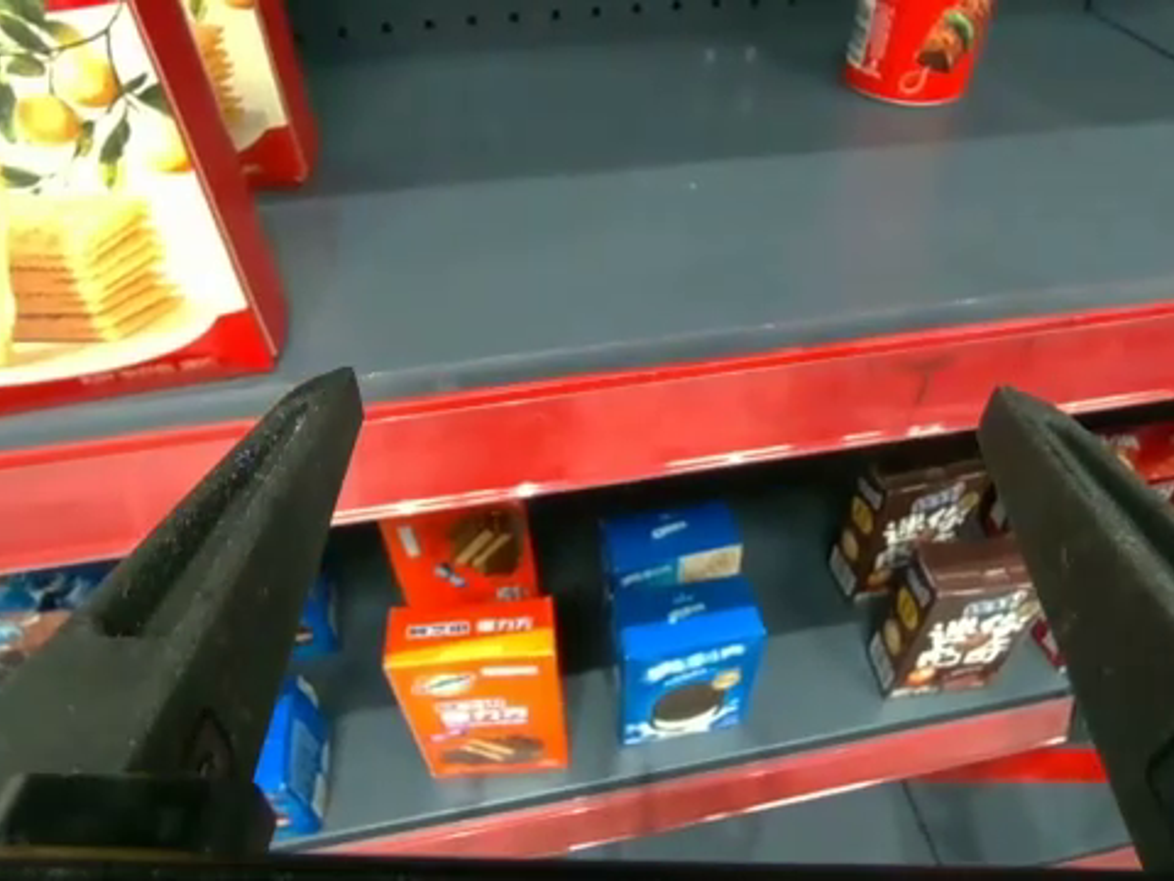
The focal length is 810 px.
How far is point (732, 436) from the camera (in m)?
0.283
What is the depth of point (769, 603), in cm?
67.6
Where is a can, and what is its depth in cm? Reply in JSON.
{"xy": [918, 37], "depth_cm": 38.5}
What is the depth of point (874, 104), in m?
0.409
